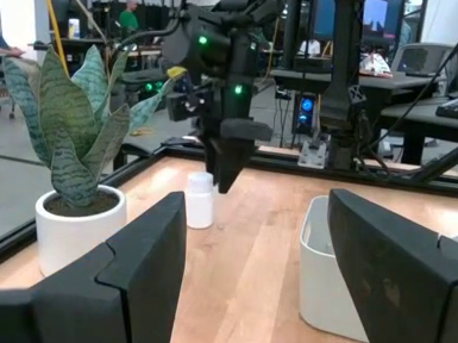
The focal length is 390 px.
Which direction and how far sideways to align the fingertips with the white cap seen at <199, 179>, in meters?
Left 0.040 m.
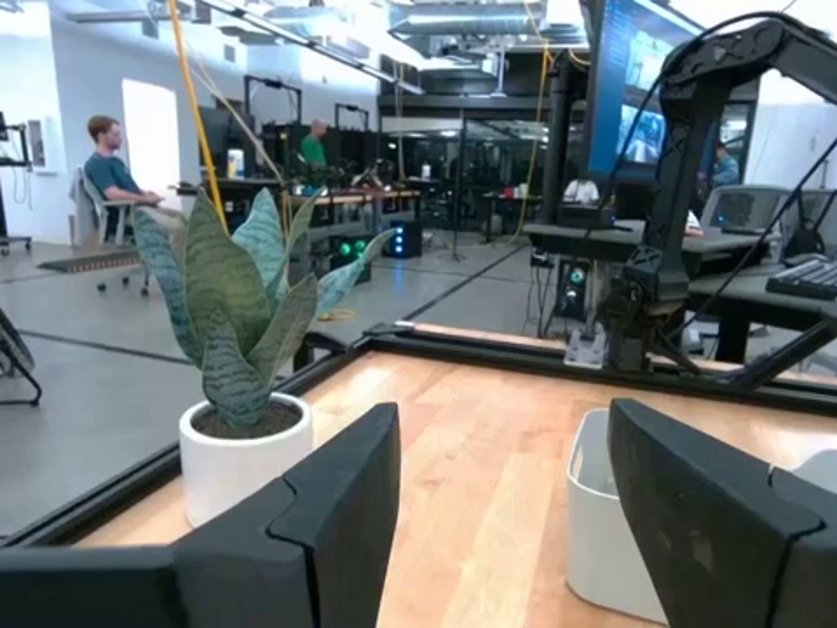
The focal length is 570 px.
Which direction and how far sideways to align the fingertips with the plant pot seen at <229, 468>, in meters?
Left 0.160 m.
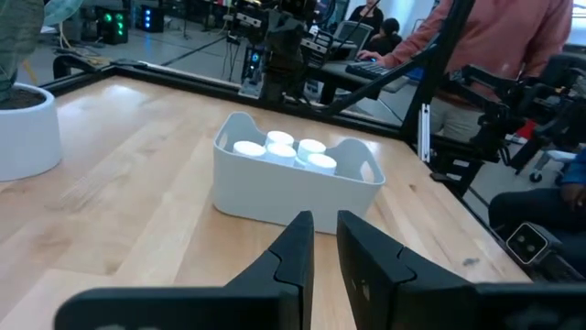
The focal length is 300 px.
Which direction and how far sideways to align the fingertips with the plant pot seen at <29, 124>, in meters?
Left 0.280 m.
